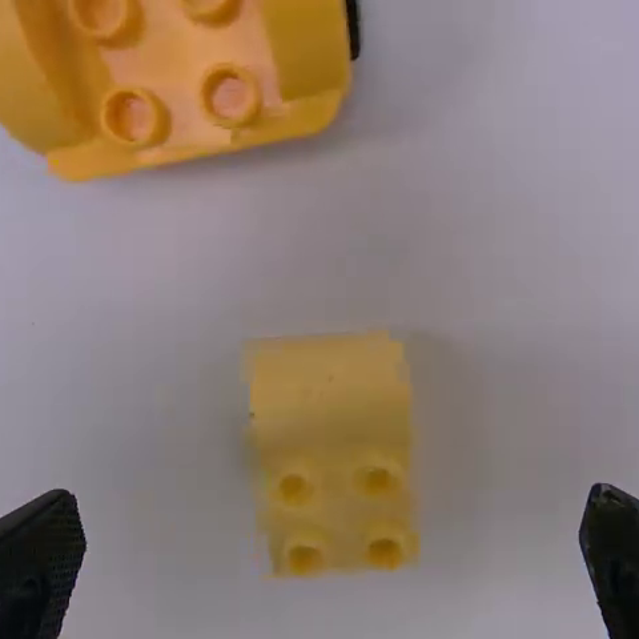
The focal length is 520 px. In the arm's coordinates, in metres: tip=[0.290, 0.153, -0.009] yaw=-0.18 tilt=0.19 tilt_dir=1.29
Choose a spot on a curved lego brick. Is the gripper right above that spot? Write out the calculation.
Curved lego brick: at (332, 380)
Where the gripper would land: (329, 489)
Error right in the image ≈ 0.001 m
Error up in the image ≈ 0.023 m
Image right, in the arm's axes = (cos(yaw), sin(yaw)) = (cos(-0.18), sin(-0.18)) = (0.984, -0.179)
Image up, in the arm's axes = (-sin(yaw), cos(yaw)) = (0.179, 0.984)
Move = error right * image right + error up * image up = 0.001 * (0.984, -0.179) + 0.023 * (0.179, 0.984) = (0.005, 0.022) m
New position = tip + move = (0.290, 0.153) + (0.005, 0.022) = (0.295, 0.175) m
Length of the move = sqrt(0.005^2 + 0.022^2) = 0.023 m
Lined up (within 0.02 m)? 0.023 >= 0.02, so no
